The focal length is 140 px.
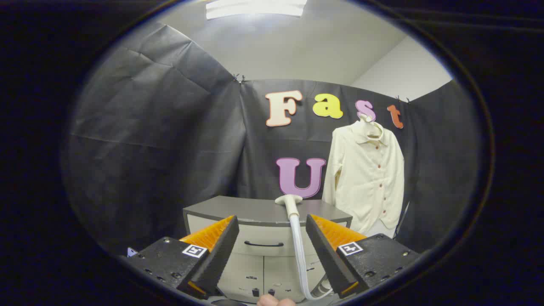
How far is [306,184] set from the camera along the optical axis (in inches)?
33.94

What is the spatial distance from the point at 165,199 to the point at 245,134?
2.130 ft

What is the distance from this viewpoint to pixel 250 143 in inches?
35.24

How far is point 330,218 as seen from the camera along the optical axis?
1.111ft

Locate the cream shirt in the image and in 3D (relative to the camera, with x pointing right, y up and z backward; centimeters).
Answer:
[367,179], at (39.2, -9.9, -48.8)

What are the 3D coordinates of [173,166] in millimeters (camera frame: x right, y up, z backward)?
(-417, -37, -465)

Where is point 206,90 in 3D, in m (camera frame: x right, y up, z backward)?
(-0.353, 0.408, -0.578)

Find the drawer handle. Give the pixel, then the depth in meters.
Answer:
(264, 244), 0.322 meters

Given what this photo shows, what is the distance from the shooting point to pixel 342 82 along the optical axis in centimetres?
216.2

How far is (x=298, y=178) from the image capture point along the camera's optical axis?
87.4 cm

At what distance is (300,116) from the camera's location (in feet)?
3.033

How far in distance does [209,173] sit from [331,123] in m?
0.870

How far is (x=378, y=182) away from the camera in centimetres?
48.1

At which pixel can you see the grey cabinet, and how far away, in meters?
(238, 212), 0.403 meters

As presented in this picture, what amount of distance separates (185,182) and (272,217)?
0.424 meters

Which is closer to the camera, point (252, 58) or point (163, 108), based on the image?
point (163, 108)

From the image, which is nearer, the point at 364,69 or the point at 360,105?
the point at 360,105

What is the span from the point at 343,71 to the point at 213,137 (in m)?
2.638

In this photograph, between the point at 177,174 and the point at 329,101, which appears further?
the point at 329,101

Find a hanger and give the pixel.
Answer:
[367, 120]

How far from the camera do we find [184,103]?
453 millimetres
